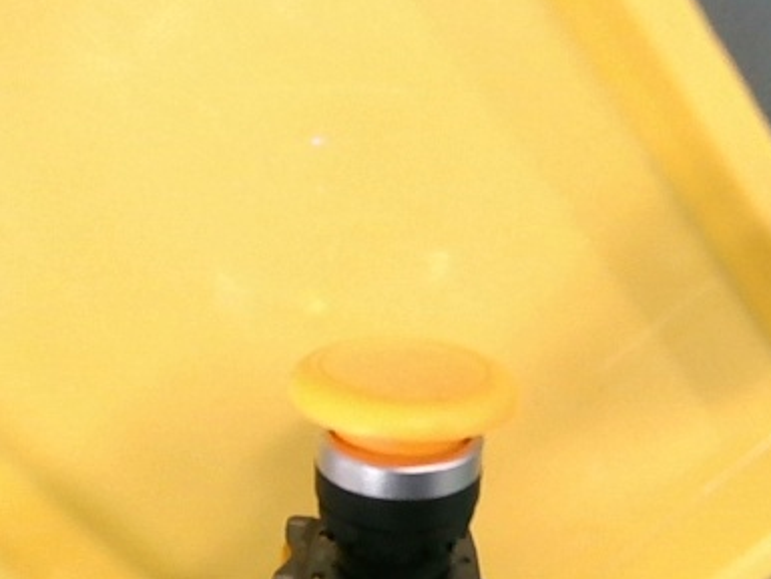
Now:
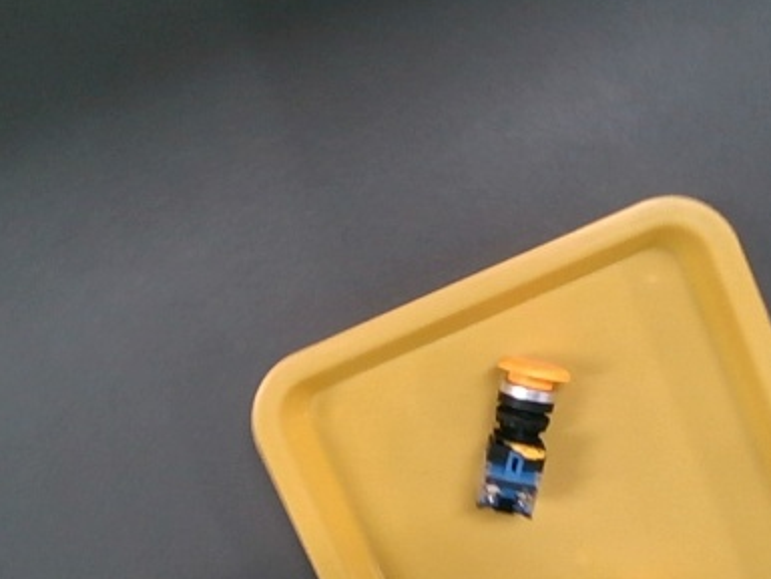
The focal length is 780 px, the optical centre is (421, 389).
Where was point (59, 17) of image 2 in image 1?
out of view
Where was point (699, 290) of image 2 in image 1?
out of view
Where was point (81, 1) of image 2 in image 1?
out of view
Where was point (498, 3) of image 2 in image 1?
out of view
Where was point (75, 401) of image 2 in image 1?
out of view
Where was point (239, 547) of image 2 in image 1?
out of view
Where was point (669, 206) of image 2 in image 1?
out of view
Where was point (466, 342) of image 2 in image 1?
out of view
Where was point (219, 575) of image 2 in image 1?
out of view
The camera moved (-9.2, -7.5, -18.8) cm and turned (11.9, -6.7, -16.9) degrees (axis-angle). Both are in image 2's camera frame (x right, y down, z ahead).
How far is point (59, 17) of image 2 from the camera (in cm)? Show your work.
Match in image 1: out of view, so can't triangulate
Estimated depth ≈ 42.3 cm
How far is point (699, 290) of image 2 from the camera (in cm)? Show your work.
Match in image 1: out of view, so can't triangulate
Estimated depth ≈ 41.0 cm
